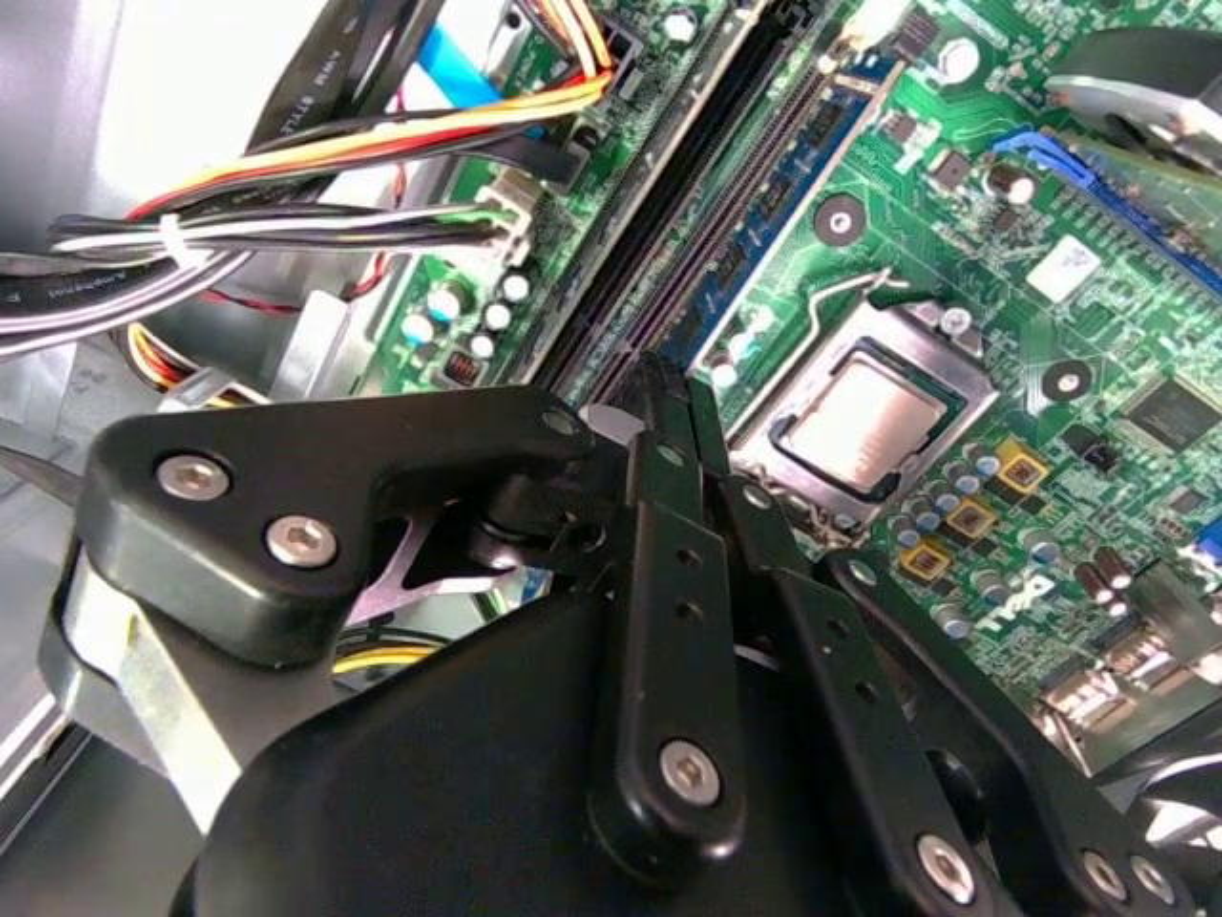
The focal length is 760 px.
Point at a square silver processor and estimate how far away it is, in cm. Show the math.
Pixel: (871, 419)
Endpoints: (826, 472), (905, 381)
Span in pixels = sqrt((905 - 826)^2 + (472 - 381)^2) = 121 px
Physical span: about 3.1 cm
Distance from the camera = focal length * physical span / span in pixels = 760 * 3.1 / 121 = 19.5 cm
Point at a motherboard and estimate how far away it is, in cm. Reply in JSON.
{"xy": [940, 295], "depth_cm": 18.2}
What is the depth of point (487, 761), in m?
0.066
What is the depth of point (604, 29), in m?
0.136
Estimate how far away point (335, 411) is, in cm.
9.5
